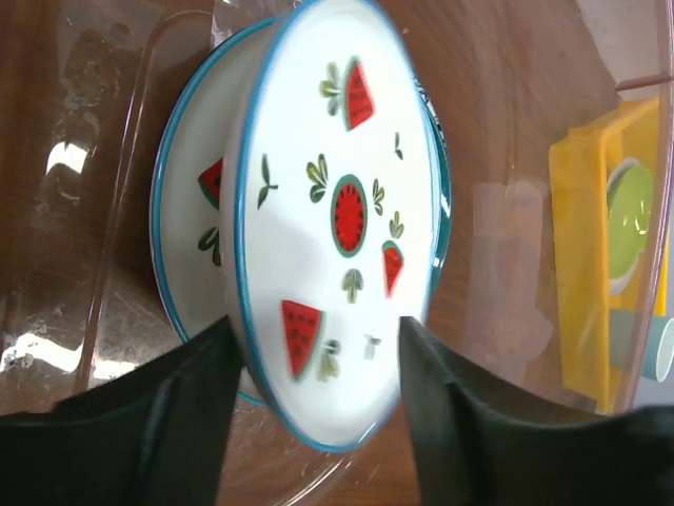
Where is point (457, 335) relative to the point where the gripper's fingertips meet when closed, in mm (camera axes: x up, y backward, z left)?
(-52, -249, -118)

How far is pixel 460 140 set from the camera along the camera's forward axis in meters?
0.360

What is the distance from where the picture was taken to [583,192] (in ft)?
1.438

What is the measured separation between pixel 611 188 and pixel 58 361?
0.567 m

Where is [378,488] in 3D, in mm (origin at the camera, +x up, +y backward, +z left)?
(-201, -354, -30)

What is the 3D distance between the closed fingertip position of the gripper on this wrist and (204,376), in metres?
0.055

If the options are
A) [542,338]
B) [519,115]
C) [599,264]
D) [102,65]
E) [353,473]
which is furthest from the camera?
[599,264]

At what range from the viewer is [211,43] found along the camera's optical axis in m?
0.214

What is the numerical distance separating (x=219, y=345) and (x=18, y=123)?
141 mm

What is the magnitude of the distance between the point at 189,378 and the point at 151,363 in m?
0.014

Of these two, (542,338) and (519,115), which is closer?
(542,338)

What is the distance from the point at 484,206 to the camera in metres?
0.306

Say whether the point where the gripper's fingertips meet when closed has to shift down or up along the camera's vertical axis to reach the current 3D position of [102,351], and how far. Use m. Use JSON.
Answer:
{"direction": "down", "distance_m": 0.023}

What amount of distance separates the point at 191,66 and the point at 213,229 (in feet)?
0.306

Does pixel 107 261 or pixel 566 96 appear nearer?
pixel 107 261

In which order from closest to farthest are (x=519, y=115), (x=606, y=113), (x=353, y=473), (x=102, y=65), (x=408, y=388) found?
(x=408, y=388) < (x=102, y=65) < (x=353, y=473) < (x=519, y=115) < (x=606, y=113)

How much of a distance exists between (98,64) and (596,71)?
0.565 meters

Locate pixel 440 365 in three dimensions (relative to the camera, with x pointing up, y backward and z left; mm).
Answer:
(-26, -96, -23)

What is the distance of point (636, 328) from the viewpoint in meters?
0.240

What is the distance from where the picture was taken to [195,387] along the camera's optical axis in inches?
3.67

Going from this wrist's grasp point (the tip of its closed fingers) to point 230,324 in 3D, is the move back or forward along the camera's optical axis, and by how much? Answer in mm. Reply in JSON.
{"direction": "back", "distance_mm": 19}

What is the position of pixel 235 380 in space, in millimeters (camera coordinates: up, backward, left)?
(-39, -129, 34)

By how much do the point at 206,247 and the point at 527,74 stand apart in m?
0.387

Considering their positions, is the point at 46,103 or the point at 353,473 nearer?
the point at 46,103

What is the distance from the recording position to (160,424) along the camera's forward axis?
0.248ft

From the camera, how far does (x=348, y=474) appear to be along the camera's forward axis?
0.327m

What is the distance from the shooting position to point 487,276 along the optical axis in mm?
307
